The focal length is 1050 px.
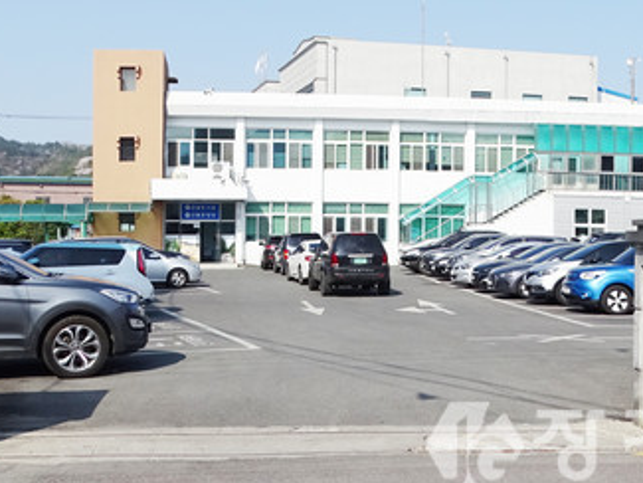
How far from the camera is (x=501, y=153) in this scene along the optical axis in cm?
5365

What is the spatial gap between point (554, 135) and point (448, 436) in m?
46.1

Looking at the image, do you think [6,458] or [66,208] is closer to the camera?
[6,458]

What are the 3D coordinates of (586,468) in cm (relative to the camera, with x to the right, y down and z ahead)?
(194, 166, 770)

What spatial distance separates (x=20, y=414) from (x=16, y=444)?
1648 millimetres

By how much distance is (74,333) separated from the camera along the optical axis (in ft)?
42.3

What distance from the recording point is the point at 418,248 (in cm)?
4126

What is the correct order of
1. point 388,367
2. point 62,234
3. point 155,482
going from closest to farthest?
point 155,482
point 388,367
point 62,234

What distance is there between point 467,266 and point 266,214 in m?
21.1

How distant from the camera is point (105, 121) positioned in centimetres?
4932

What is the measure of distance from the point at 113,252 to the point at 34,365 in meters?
7.90

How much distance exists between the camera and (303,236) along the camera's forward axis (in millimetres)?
39842

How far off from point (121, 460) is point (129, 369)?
18.9 feet

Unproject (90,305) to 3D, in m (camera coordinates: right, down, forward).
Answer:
(-2.87, 0.80, 12.91)

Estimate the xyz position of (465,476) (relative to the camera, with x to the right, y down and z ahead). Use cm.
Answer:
(102, 165, 739)

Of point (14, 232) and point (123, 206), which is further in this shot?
point (14, 232)

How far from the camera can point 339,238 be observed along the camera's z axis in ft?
96.9

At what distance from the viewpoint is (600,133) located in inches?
2105

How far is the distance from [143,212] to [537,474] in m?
43.0

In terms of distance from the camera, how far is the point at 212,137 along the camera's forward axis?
50746mm

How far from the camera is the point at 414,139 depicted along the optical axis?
172 ft

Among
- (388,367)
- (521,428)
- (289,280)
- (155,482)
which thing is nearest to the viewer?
(155,482)

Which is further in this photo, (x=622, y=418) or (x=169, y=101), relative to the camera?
(x=169, y=101)
